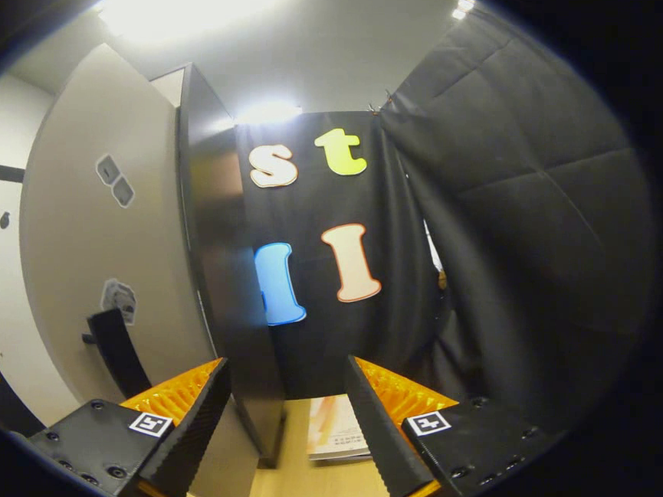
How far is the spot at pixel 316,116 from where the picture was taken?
The camera is 104.8cm from the spot at pixel 316,116.
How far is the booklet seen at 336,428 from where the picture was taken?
The camera is 45.6cm from the booklet seen at 336,428.
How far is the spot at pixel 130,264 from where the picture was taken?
The camera is 16.9cm from the spot at pixel 130,264.
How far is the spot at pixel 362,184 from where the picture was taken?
The camera is 100.4cm from the spot at pixel 362,184.
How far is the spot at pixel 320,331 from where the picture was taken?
The camera is 83.5cm from the spot at pixel 320,331.
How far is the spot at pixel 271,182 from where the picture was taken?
The camera is 89.6cm from the spot at pixel 271,182.
